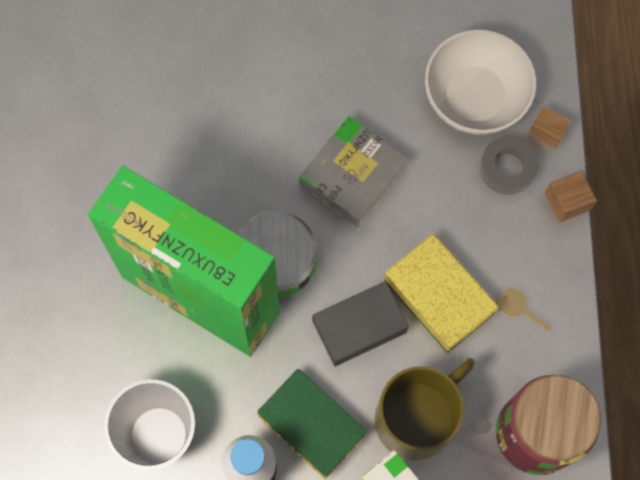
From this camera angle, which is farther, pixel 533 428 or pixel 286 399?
pixel 286 399

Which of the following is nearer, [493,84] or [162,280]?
[162,280]

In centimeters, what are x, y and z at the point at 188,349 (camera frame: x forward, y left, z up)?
(126.3, 13.3, -11.0)

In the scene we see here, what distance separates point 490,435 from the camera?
124.3 centimetres

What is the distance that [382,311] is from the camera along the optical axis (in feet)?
4.085

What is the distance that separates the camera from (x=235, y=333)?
1.183 m

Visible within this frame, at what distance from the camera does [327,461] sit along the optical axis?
120.5 centimetres

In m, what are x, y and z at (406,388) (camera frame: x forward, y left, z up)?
(1.251, -0.086, -0.148)

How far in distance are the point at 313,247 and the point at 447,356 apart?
0.174m

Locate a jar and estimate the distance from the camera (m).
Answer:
(548,424), 1.132 m

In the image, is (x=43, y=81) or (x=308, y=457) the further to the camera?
(x=43, y=81)

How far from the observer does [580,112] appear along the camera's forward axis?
52.79 inches

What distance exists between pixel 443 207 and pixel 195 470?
0.370m

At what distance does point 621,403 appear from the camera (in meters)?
2.192

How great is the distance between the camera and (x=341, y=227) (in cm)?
130.1

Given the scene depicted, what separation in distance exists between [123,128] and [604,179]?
48.15 inches

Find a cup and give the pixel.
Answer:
[149,424]

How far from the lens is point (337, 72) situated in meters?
1.350

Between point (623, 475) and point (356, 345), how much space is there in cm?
108.5
